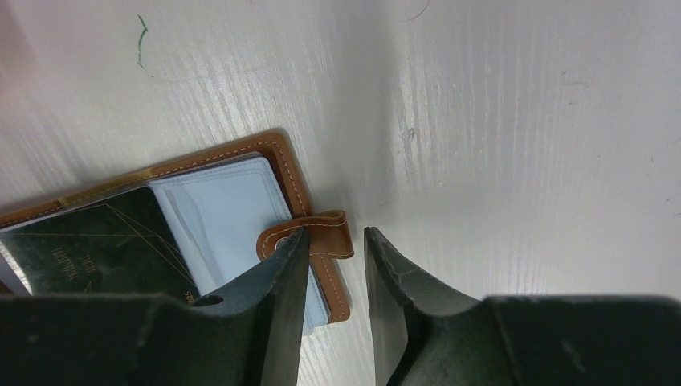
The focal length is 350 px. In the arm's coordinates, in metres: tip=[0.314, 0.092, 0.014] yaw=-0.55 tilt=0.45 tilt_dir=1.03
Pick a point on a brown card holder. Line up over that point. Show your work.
Brown card holder: pixel (327, 224)
Spot straight below the gripper: (335, 231)
Error right in the picture ≈ -0.004 m
Error up in the picture ≈ 0.002 m
Picture right, in the arm's axes = (cos(yaw), sin(yaw)) = (cos(-0.55), sin(-0.55)) = (0.853, -0.523)
Picture up, in the arm's axes = (-sin(yaw), cos(yaw)) = (0.523, 0.853)
Move = error right × picture right + error up × picture up = -0.004 × (0.853, -0.523) + 0.002 × (0.523, 0.853) = (-0.002, 0.004) m
New position = tip + move = (0.314, 0.092) + (-0.002, 0.004) = (0.312, 0.096) m
Distance to move = √((-0.002)² + 0.004²) = 0.004 m
Lined up before the move (within 0.02 m)? 0.004 < 0.02, so yes
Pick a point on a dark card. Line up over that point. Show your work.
Dark card: pixel (100, 248)
Spot straight below the gripper: (335, 231)
Error right in the picture ≈ -0.103 m
Error up in the picture ≈ -0.007 m
Picture right, in the arm's axes = (cos(yaw), sin(yaw)) = (cos(-0.55), sin(-0.55)) = (0.853, -0.523)
Picture up, in the arm's axes = (-sin(yaw), cos(yaw)) = (0.523, 0.853)
Move = error right × picture right + error up × picture up = -0.103 × (0.853, -0.523) + (-0.007) × (0.523, 0.853) = (-0.092, 0.048) m
New position = tip + move = (0.314, 0.092) + (-0.092, 0.048) = (0.222, 0.140) m
Distance to move = √((-0.092)² + 0.048²) = 0.104 m
Lined up before the move (within 0.02 m)? 0.104 ≥ 0.02, so no
